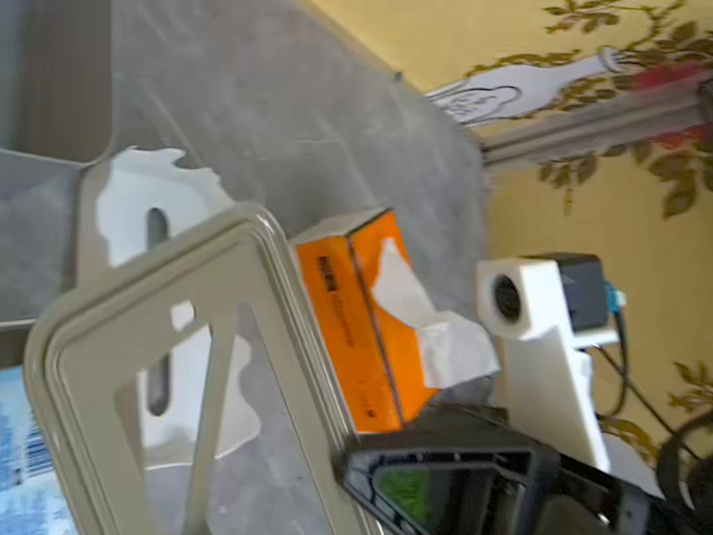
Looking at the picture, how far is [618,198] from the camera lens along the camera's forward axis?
3.057 ft

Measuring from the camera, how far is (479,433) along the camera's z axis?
0.314 meters

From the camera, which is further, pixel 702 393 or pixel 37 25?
pixel 702 393

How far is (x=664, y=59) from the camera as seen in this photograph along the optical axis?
0.840 m

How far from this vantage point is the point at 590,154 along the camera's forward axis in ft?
3.165

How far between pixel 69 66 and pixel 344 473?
271mm

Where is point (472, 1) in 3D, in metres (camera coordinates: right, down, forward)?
(0.122, -0.275, 0.719)

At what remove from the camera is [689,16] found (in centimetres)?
76.5

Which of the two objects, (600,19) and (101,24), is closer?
(101,24)

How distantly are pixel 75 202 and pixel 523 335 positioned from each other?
27.7 centimetres

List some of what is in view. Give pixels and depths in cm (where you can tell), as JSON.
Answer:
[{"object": "lid", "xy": [220, 467]}, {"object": "orange tissue carton", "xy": [354, 330], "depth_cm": 53.0}]

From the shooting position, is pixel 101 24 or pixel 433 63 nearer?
pixel 101 24

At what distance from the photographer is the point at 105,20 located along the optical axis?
337 mm

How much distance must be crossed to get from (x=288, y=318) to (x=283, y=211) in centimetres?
31.5

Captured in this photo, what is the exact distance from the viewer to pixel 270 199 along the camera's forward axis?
1.860ft

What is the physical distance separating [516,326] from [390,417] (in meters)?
0.226

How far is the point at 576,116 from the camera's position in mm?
943

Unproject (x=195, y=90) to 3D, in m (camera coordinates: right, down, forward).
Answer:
(-0.133, -0.138, 0.508)
